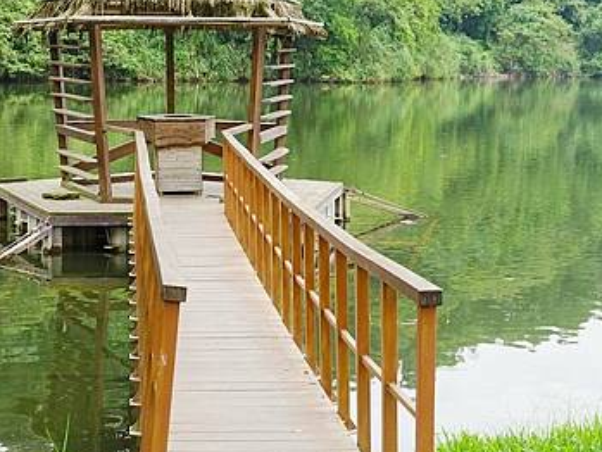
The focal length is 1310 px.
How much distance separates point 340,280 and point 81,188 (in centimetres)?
995

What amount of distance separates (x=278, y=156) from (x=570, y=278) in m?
3.93

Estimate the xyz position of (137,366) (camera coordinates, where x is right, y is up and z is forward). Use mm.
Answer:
(-1056, -906, 8497)

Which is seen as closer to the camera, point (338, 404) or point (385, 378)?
point (385, 378)

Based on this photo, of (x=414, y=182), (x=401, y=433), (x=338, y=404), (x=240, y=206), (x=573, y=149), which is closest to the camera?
(x=338, y=404)

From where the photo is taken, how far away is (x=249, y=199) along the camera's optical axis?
36.3 ft

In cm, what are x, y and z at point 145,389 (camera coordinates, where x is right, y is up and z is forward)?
(-75, -79, 641)

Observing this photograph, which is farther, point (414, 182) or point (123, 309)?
point (414, 182)

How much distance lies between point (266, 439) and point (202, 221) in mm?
6986

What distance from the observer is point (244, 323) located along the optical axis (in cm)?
863

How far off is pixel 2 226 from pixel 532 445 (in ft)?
38.0

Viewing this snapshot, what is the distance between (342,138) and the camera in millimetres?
31425

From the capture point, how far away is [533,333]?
1258cm

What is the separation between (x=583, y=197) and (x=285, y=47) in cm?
786

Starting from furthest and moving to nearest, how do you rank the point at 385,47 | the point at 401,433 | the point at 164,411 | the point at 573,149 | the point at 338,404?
the point at 385,47, the point at 573,149, the point at 401,433, the point at 338,404, the point at 164,411

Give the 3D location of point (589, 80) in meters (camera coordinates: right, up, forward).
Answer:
(16.99, 8.60, 77.03)

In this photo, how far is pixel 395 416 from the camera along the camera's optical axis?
560cm

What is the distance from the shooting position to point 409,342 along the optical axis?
1189cm

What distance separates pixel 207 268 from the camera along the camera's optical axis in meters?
10.6

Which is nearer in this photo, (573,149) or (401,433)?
(401,433)

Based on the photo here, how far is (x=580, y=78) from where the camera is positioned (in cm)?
7809

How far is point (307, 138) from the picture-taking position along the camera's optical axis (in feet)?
101

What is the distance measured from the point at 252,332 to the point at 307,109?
108ft
